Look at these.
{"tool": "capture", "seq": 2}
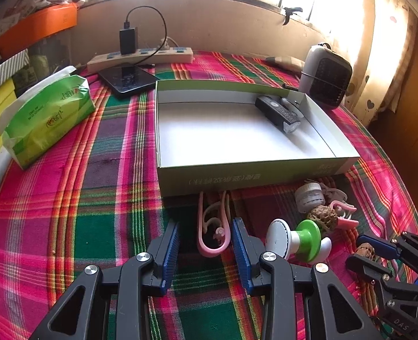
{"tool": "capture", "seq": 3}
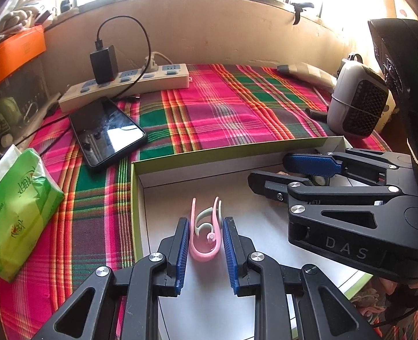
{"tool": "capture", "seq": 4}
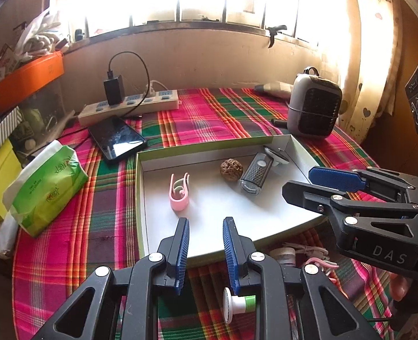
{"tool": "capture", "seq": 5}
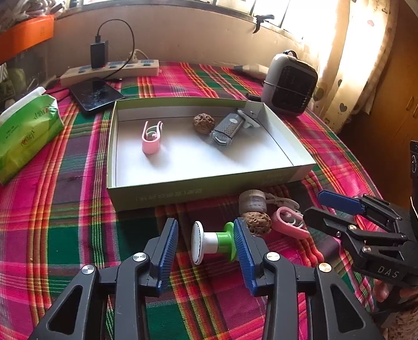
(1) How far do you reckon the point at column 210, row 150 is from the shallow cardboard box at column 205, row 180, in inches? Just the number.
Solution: 3.3
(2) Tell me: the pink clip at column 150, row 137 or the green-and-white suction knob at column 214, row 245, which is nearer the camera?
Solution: green-and-white suction knob
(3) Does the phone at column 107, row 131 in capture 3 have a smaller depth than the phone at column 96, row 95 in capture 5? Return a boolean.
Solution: True
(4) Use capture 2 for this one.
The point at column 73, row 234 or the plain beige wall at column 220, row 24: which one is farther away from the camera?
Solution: plain beige wall at column 220, row 24
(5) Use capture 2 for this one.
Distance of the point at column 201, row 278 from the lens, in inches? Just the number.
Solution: 4.1
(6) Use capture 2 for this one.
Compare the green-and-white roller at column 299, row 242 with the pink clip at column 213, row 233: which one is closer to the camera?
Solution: green-and-white roller
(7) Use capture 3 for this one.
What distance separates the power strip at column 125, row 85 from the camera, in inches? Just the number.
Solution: 9.9
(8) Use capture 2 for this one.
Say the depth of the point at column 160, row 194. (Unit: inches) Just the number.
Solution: 5.3
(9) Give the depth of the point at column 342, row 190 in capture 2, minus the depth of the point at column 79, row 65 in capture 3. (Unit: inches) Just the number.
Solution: -4.8
